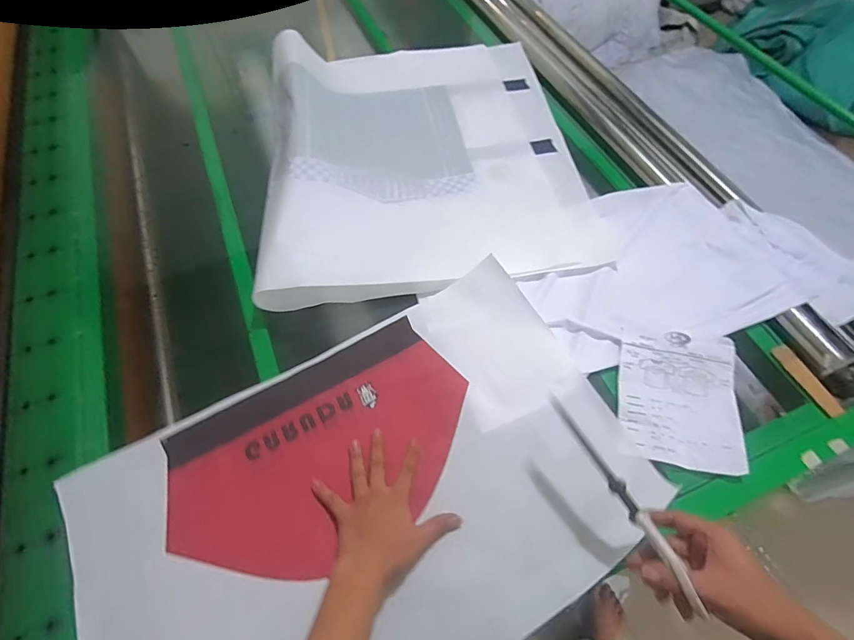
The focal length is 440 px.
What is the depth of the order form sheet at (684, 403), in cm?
62.8
